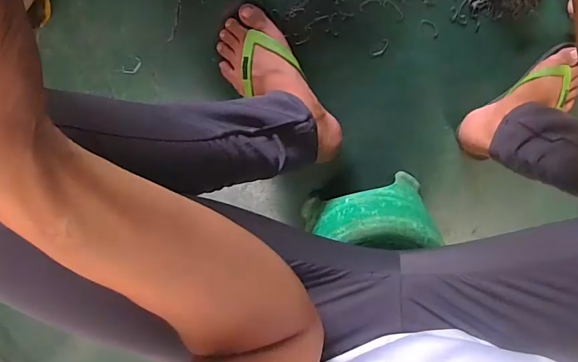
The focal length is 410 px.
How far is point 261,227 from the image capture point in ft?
1.332

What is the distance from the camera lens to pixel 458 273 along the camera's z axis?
364mm

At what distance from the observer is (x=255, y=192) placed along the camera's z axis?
67.1cm

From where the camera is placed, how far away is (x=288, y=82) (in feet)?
1.739

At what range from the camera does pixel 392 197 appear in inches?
22.52

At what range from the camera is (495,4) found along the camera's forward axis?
1.759 ft

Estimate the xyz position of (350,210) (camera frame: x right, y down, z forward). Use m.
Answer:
(0.082, 0.041, 0.553)

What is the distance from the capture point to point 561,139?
16.73 inches

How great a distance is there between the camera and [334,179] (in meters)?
0.681

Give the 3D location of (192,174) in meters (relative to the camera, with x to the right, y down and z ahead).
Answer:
(-0.097, -0.004, 0.405)

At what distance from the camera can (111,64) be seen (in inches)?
24.63
